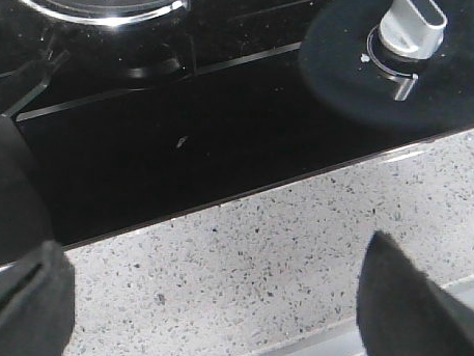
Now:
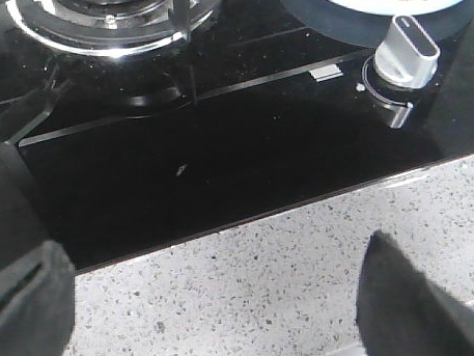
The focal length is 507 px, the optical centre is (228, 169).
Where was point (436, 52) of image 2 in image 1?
[443, 21]
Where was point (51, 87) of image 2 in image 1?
[48, 58]
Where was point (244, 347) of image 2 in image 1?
[245, 319]
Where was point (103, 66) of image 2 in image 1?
[101, 36]
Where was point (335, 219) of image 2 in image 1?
[338, 192]
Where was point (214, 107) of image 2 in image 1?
[214, 78]
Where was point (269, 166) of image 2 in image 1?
[270, 138]
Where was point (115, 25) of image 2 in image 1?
out of view
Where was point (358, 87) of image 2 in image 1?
[362, 58]
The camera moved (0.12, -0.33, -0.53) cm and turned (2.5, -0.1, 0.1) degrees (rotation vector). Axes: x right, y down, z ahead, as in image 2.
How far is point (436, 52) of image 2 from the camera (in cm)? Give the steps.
Match in image 1: (443, 21)
Lens distortion: small
Corrected for the turn = (443, 21) rotated by (-2.5, 0.1, -0.1) degrees = (441, 44)
Parallax in y = 44 − 52 = -8 px, too small to triangulate
Depth by eye ≈ 32.3 cm
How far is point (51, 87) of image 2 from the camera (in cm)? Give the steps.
Match in image 1: (48, 58)
Lens distortion: small
Corrected for the turn = (48, 58) rotated by (-2.5, 0.1, -0.1) degrees = (50, 81)
Parallax in y = 81 − 87 = -6 px, too small to triangulate
Depth by eye ≈ 35.9 cm
